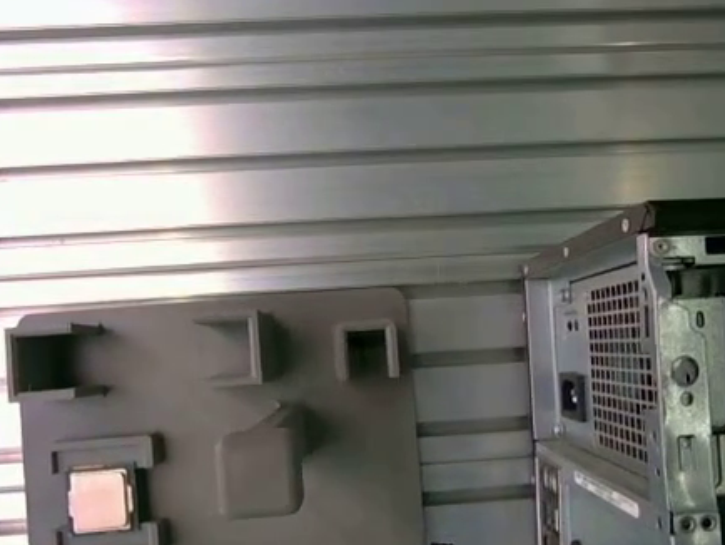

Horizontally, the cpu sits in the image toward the left.
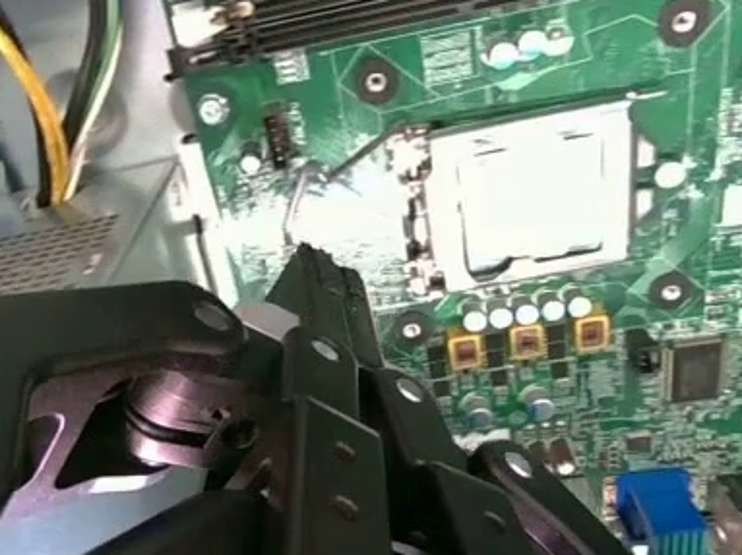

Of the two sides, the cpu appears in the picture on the right.
